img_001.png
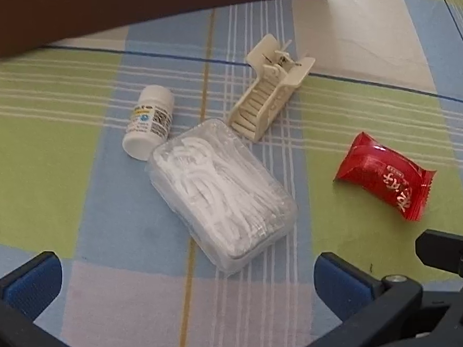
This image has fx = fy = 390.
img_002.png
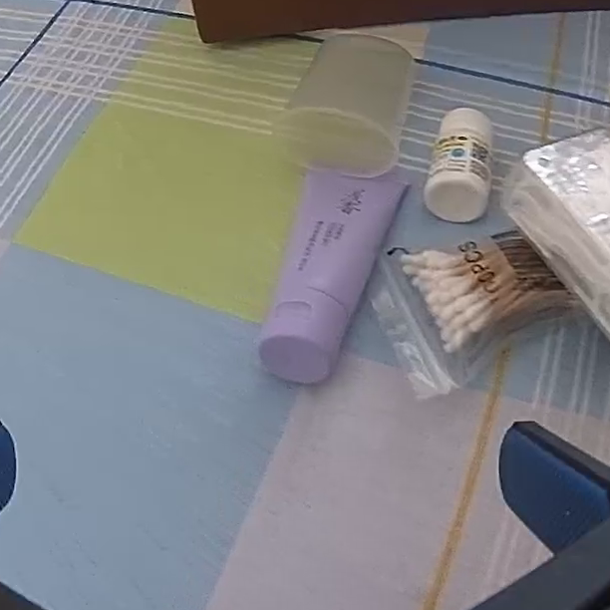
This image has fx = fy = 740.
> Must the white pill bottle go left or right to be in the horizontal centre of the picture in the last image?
left
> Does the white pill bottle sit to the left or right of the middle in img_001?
left
